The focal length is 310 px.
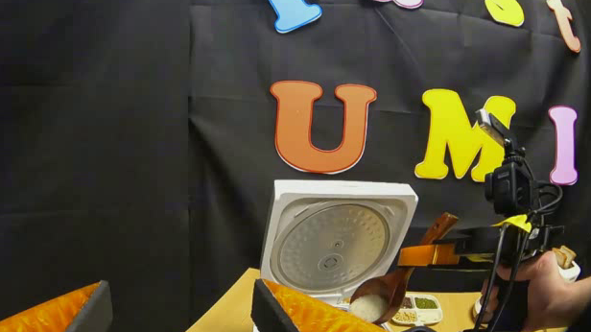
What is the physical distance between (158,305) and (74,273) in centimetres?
35.6

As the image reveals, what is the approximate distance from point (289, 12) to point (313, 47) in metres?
0.15

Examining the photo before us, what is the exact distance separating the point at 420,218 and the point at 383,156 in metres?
0.24

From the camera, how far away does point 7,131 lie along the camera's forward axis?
15.14 inches

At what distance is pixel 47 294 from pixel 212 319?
0.40 m

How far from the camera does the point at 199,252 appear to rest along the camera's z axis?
3.077 feet

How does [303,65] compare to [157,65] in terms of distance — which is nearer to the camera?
[157,65]

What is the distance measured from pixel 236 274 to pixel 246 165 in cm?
40.4

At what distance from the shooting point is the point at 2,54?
13.46 inches

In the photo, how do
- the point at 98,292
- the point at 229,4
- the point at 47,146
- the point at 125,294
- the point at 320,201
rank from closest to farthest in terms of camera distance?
the point at 98,292 → the point at 320,201 → the point at 47,146 → the point at 125,294 → the point at 229,4

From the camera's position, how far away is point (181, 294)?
912 mm

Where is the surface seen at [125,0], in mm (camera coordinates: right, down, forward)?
(-408, -502, 598)

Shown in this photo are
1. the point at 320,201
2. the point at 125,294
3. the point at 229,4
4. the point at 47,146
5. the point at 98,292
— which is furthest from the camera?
the point at 229,4

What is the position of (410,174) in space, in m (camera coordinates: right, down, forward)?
(0.339, 0.029, 0.850)

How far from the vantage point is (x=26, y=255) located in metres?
0.43

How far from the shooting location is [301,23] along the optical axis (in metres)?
0.85

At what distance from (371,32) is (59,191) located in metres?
0.96

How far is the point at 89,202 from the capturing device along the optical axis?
58.8cm

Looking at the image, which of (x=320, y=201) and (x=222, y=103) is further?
(x=222, y=103)

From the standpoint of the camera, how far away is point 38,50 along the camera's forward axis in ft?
1.36

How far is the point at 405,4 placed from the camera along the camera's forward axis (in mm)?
784

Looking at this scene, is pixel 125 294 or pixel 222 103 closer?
pixel 125 294

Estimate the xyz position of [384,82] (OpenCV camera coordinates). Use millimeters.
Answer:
(273, -264, 841)
